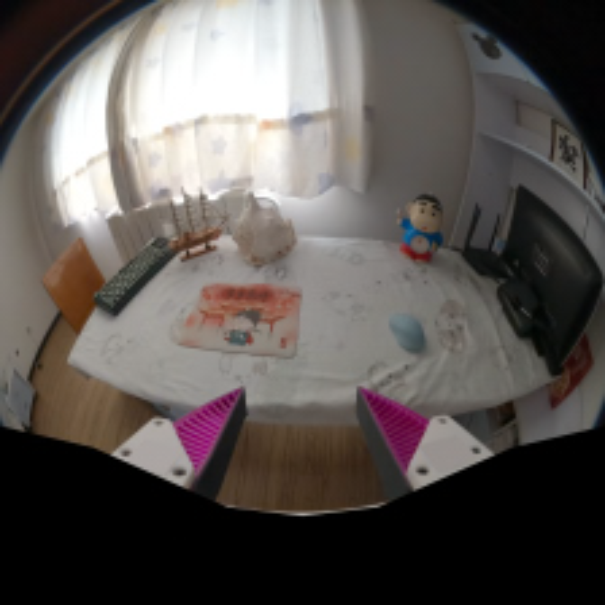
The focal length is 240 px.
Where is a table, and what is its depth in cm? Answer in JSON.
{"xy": [325, 365], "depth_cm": 44.0}
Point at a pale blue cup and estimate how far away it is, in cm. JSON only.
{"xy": [409, 330], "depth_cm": 46.0}
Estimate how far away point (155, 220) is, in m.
0.891
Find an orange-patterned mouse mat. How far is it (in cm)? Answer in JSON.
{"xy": [244, 320], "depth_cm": 51.8}
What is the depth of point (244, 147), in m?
0.770
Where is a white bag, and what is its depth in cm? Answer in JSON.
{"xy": [263, 230], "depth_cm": 62.0}
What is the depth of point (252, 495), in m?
0.768
